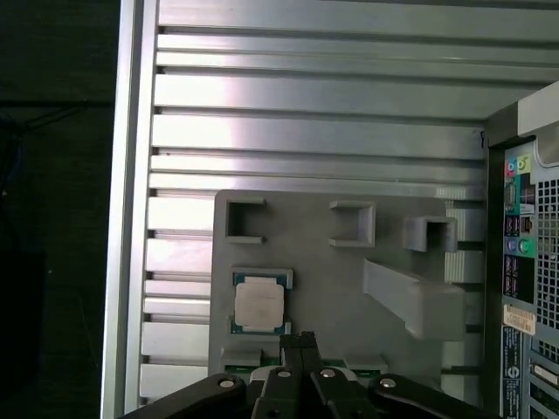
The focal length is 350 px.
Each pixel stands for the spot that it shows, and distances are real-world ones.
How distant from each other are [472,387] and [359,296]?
0.14 metres

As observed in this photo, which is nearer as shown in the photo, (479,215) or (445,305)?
(445,305)

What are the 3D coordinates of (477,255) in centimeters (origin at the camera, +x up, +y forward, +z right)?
(-4.1, 33.0, 19.2)

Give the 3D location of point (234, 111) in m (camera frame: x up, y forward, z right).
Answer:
(0.098, 0.335, -0.042)

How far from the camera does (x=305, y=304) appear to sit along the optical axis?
0.32 meters

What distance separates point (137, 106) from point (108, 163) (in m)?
0.96

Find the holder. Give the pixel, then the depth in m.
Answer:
(332, 262), 0.323 m

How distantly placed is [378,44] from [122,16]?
0.829 ft

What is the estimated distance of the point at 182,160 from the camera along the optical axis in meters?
0.33

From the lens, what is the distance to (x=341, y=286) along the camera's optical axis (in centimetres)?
32.3

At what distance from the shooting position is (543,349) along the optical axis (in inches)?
10.54

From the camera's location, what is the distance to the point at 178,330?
0.33 metres

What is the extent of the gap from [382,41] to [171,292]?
318 millimetres

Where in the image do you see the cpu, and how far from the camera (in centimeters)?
(259, 304), 30.8 centimeters

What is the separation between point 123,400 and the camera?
1.078ft

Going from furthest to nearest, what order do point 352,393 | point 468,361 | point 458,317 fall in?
point 468,361 → point 458,317 → point 352,393

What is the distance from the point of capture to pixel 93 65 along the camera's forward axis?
3.932 feet

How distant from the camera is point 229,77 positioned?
336 millimetres

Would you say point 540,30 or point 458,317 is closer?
point 458,317
